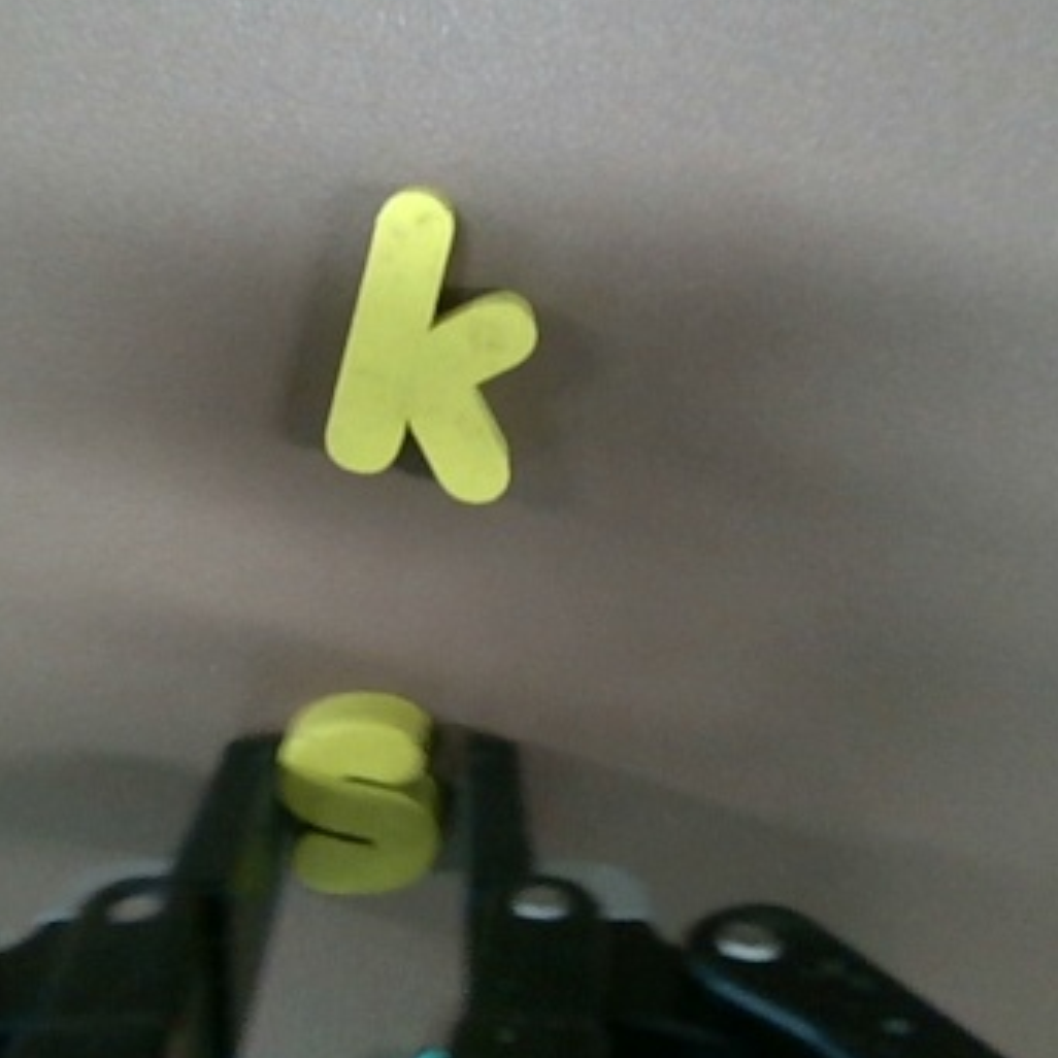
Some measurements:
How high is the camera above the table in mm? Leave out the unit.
143
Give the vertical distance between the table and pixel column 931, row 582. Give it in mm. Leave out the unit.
0
